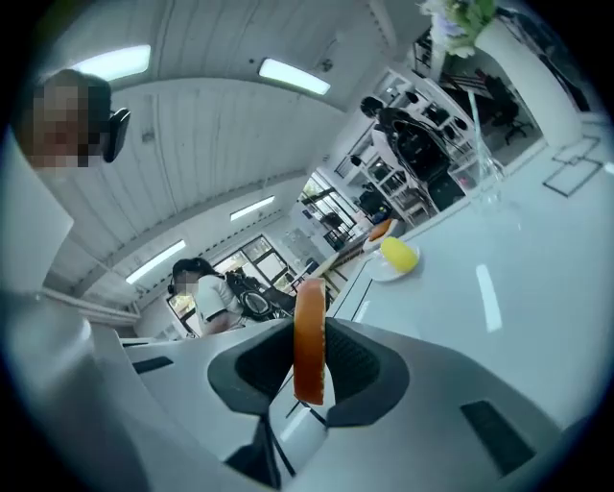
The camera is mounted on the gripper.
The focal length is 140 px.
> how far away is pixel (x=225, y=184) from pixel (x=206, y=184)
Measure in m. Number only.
0.40
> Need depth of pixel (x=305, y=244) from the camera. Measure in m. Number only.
4.81
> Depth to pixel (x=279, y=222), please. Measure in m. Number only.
4.82
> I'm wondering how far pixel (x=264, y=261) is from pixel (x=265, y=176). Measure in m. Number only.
2.68
